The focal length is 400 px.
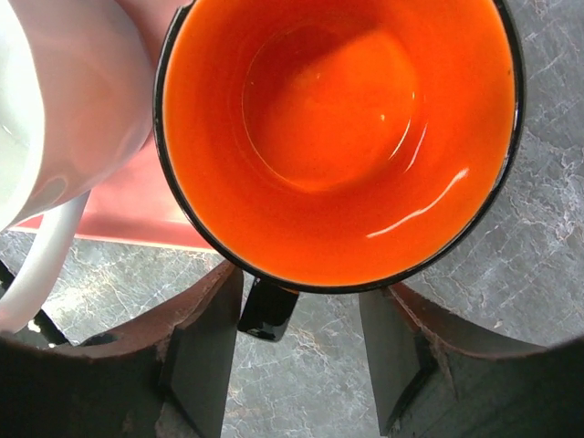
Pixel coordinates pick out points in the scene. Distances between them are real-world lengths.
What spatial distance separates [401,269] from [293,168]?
7.1 cm

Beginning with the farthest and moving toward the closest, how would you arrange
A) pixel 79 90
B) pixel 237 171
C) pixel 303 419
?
1. pixel 303 419
2. pixel 237 171
3. pixel 79 90

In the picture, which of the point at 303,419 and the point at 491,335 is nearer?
the point at 491,335

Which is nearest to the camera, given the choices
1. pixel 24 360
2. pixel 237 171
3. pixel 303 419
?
pixel 24 360

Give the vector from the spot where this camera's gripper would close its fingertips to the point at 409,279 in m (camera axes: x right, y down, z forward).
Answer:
(0.058, 0.014, 0.053)

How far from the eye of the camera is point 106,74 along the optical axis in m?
0.12

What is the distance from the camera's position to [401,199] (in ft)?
0.41

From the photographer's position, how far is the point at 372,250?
111mm

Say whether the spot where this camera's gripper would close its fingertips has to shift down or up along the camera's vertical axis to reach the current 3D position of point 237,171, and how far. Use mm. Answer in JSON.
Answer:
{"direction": "up", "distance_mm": 33}

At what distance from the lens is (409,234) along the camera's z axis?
0.357ft

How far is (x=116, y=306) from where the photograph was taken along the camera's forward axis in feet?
0.71

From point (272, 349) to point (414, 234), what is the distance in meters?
0.14

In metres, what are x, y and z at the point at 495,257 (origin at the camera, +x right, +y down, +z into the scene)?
(0.104, 0.020, 0.196)

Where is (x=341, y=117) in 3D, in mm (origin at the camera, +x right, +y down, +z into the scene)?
(19, -39, 151)

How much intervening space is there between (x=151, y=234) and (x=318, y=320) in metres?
0.10

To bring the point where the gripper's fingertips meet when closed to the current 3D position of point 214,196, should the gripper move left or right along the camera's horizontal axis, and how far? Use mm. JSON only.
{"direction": "left", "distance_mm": 24}

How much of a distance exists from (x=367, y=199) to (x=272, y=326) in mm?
54

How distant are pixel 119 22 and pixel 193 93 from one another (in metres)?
0.06

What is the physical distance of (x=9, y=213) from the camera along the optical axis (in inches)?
3.98

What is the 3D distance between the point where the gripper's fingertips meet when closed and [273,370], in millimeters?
104

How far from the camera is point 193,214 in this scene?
95mm

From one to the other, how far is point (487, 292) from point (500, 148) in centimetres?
13.7

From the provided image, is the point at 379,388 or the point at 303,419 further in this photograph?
the point at 303,419

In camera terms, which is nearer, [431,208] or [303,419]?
[431,208]

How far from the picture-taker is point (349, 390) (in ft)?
0.75

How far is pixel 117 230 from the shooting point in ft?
0.63

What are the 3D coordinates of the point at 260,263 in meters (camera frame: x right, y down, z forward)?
(-0.008, 0.011, 0.100)
